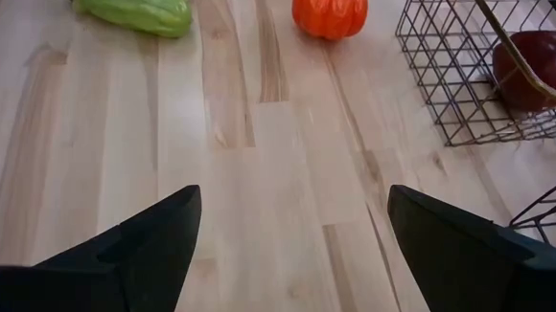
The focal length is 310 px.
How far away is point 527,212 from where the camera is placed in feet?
0.94

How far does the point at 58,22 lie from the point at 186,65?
152 mm

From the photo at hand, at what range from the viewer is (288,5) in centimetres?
38.1

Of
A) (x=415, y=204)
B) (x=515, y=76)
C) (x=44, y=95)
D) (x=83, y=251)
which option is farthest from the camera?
(x=515, y=76)

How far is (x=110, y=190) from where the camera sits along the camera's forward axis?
10.05 inches

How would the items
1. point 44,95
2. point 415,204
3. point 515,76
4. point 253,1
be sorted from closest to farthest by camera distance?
point 415,204
point 44,95
point 515,76
point 253,1

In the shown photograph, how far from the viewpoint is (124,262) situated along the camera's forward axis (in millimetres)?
60

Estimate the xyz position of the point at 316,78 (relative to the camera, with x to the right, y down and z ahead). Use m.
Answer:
(0.041, -0.084, 0.333)

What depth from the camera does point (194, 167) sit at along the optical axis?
0.27 m

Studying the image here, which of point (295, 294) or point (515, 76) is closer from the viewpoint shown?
point (295, 294)

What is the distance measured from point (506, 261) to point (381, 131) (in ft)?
0.85

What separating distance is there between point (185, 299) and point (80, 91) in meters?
0.22

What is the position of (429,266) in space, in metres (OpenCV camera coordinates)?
(0.042, 0.030, 0.086)

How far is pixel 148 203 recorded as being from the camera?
254 millimetres

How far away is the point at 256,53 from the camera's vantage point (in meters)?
0.34

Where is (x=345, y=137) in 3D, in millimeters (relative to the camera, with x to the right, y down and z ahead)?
(65, -18, 303)

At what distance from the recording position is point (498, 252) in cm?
6.4

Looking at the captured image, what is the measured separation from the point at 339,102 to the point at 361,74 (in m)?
0.05

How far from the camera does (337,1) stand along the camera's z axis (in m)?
0.31

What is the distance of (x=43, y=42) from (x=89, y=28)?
0.05m

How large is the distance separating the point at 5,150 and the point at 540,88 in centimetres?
40.4

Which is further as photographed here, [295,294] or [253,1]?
[253,1]
